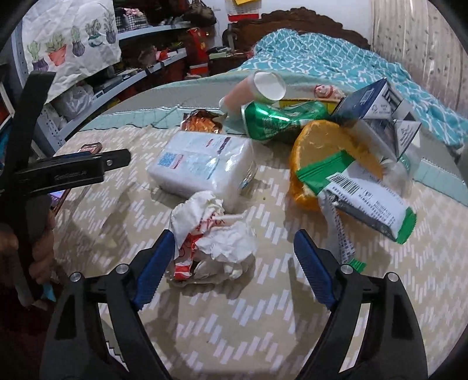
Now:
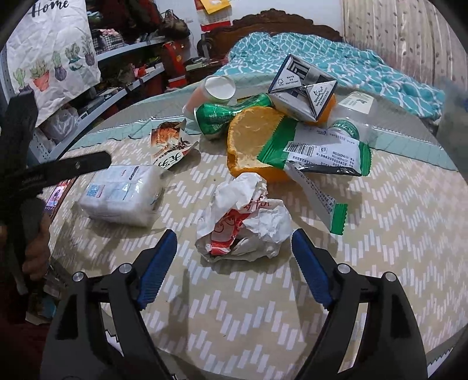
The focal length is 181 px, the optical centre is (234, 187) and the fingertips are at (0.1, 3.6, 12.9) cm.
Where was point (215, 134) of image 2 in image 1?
[265, 141]
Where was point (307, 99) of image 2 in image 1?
[393, 135]
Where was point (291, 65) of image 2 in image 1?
[386, 92]
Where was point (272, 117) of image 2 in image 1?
[336, 136]
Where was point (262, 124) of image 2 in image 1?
[325, 141]
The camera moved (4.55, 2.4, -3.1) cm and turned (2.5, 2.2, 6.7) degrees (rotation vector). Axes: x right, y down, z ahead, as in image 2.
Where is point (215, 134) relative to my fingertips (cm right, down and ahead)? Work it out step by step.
Match in image 1: (265, 141)
Lens distortion: small
With the camera's turn undone = (265, 141) rotated by (-2.5, -2.2, -6.7) degrees = (253, 147)
Disparity in x = 253 − 215 = 38 px
Pixels from centre = 253 − 234 = 19 px
Depth = (focal length × move right − pixels from centre × move ahead) / disparity = (181 × 4.55 − 19 × (-3.1)) / 38 = (823.55 − (-58.9)) / 38 = 882.45 / 38 = 23.2 cm
Right of the camera ≈ -2.5 cm
Down from the camera ≈ -7.0 cm
From the fingertips = (right, down, depth) − fingertips = (-2.5, -7.0, 23.2) − (0.1, 3.6, 12.9) = (-2.6, -10.6, 10.3) cm
Is that point where the fingertips would close? no
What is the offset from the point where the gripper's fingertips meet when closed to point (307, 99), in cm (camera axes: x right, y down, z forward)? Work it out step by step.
Match in image 1: (393, 135)
Lens distortion: too large to triangulate
Depth ≈ 12.4 cm
Right of the camera ≈ 5.9 cm
Down from the camera ≈ -7.1 cm
From the fingertips = (right, down, depth) − fingertips = (5.9, -7.1, 12.4) − (0.1, 3.6, 12.9) = (5.8, -10.7, -0.5) cm
Is that point where the fingertips would close? no
